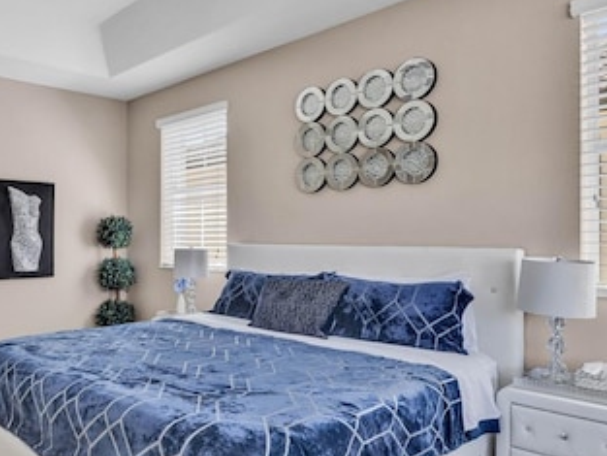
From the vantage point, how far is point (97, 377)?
2156 millimetres

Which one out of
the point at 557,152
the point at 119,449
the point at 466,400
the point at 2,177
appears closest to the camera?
the point at 119,449

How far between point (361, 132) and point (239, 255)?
1.41 meters

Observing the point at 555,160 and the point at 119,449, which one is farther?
the point at 555,160

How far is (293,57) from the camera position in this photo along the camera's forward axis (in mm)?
4329

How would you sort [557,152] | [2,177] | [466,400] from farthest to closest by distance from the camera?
1. [2,177]
2. [557,152]
3. [466,400]

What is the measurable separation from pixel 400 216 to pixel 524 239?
751mm

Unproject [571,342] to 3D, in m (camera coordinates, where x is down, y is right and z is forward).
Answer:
(0.60, 1.32, 3.18)

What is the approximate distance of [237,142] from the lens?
15.5 feet

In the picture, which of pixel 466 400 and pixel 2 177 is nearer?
pixel 466 400

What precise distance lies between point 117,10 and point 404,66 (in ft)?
7.94

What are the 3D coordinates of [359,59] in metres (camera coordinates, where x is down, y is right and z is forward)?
(-1.17, 0.34, 3.98)

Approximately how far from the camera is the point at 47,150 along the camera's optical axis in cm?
495

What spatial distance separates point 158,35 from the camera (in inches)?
168

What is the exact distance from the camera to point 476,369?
2.89 meters

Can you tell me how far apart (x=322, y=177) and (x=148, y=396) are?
2.52m

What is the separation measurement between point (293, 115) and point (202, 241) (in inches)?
60.4

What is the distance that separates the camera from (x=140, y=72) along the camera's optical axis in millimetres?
4750

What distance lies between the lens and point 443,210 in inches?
143

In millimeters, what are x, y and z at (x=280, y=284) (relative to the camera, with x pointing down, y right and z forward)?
(380, -187, 3694)

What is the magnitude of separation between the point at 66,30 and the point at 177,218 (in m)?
2.01

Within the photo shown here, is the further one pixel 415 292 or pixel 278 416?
pixel 415 292

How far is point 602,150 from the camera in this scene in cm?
316
